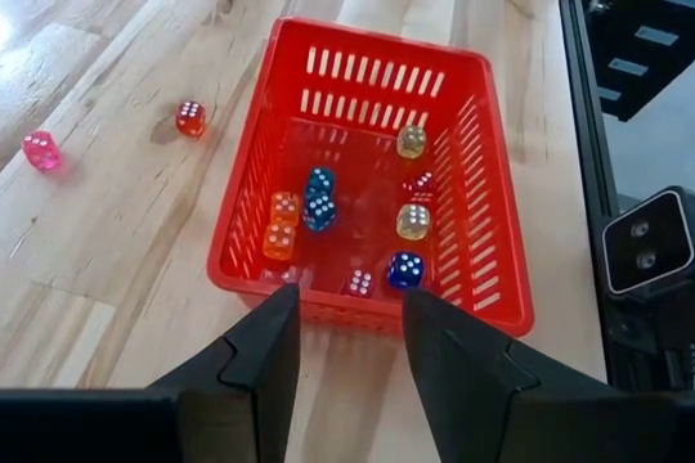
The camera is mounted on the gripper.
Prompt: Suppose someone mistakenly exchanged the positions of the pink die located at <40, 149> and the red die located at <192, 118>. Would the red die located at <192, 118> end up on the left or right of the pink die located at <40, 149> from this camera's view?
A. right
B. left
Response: B. left

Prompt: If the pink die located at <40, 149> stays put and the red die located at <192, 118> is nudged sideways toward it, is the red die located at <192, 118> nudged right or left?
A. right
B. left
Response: B. left

